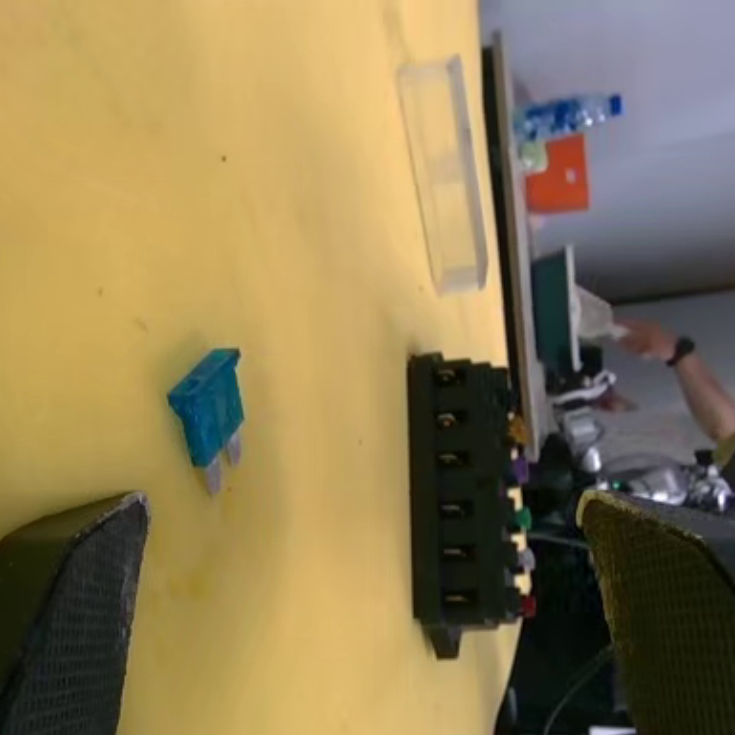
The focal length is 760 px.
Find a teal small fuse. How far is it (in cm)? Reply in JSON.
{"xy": [205, 400], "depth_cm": 11.6}
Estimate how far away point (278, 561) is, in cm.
14.8
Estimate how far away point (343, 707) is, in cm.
17.8
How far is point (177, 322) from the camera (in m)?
0.119
